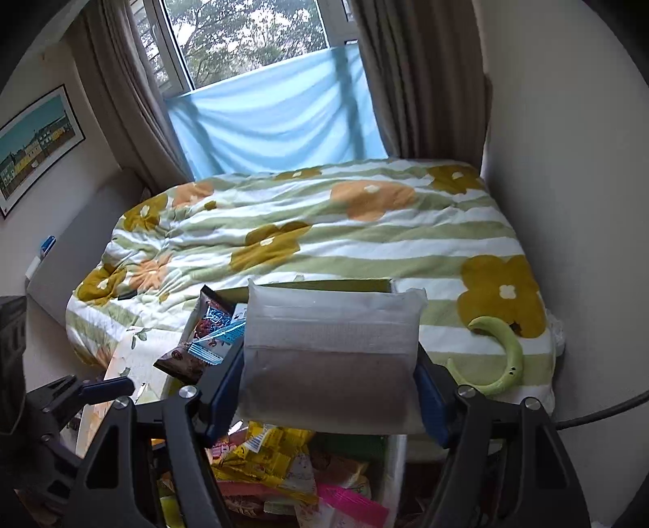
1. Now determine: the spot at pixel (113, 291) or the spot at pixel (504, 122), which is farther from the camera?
the spot at pixel (113, 291)
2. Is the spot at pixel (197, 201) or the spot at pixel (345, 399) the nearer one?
the spot at pixel (345, 399)
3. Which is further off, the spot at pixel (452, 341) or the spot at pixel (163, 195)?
the spot at pixel (163, 195)
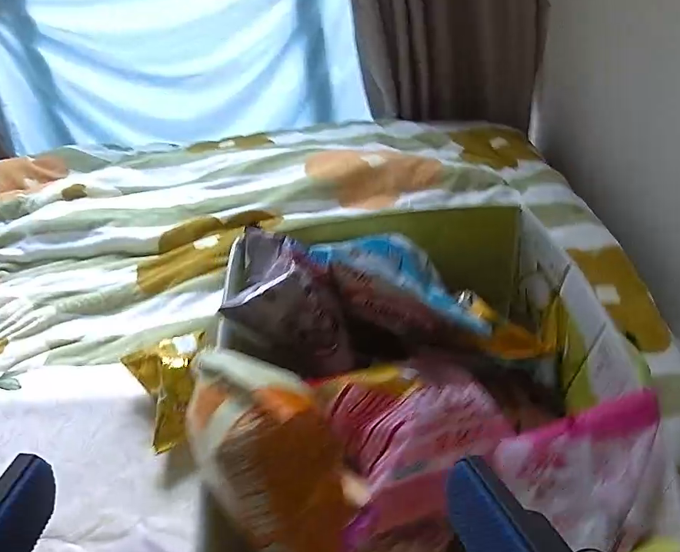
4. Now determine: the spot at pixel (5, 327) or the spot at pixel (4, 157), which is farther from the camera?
the spot at pixel (4, 157)
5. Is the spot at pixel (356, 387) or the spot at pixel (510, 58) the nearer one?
the spot at pixel (356, 387)
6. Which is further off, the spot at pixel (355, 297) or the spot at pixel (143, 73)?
the spot at pixel (143, 73)
